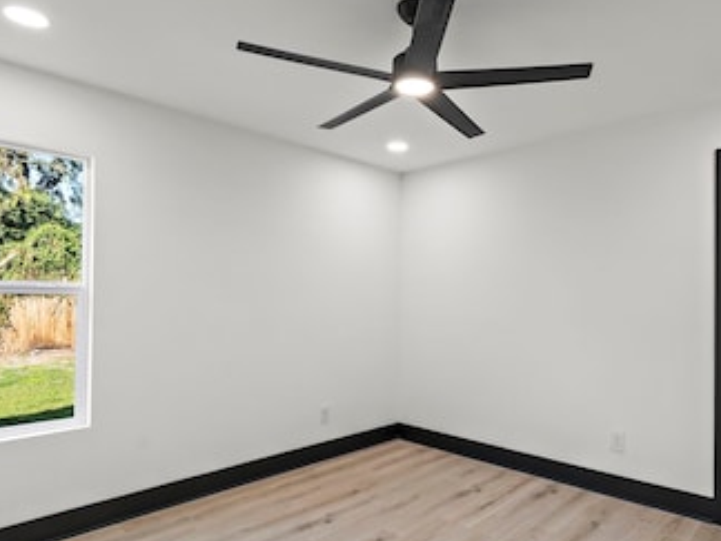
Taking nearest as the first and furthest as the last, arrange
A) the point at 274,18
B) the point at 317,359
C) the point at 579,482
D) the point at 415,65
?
the point at 415,65 < the point at 274,18 < the point at 579,482 < the point at 317,359

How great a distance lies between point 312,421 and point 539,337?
1809 mm

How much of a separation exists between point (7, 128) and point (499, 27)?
2.39 meters

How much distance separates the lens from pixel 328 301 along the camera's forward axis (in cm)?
431

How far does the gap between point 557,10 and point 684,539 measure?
2.66m

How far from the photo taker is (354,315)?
4496 millimetres

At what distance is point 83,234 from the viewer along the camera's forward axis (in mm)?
3166

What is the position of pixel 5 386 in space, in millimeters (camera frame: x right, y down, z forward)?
(-1779, 600, 2930)

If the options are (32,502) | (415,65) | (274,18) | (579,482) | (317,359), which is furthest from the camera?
(317,359)

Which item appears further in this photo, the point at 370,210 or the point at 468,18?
the point at 370,210

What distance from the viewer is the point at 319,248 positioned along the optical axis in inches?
168

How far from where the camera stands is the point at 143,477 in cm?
325

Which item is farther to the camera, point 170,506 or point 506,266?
point 506,266

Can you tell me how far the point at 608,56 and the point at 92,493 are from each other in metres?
3.46

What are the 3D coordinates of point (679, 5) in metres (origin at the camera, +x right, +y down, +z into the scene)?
(1.25, -1.02, 2.08)

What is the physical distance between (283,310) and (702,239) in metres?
2.76

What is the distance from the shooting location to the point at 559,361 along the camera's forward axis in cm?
367

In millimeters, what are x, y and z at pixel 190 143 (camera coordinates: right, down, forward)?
(-1027, -771, 3554)

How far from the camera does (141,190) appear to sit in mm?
3337

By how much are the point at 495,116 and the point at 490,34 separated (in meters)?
1.07

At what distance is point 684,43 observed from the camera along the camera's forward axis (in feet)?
7.78

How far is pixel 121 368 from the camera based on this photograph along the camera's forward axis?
3198mm

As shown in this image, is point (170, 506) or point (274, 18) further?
point (170, 506)
